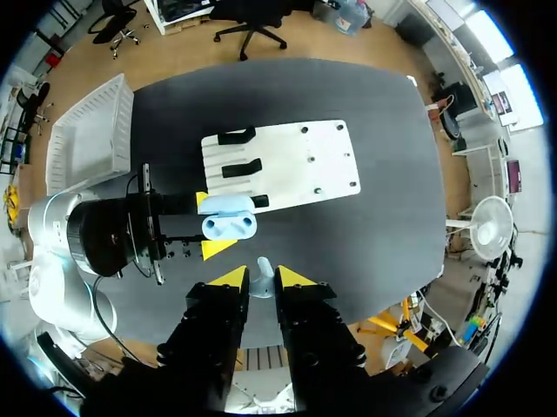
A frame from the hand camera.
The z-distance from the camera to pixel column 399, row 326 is 23.9 in.
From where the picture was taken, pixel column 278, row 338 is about 13.5 in away.
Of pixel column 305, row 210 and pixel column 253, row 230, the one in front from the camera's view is pixel column 253, row 230.
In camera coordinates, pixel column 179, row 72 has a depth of 40.9 in.
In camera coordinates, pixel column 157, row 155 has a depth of 12.7 in.
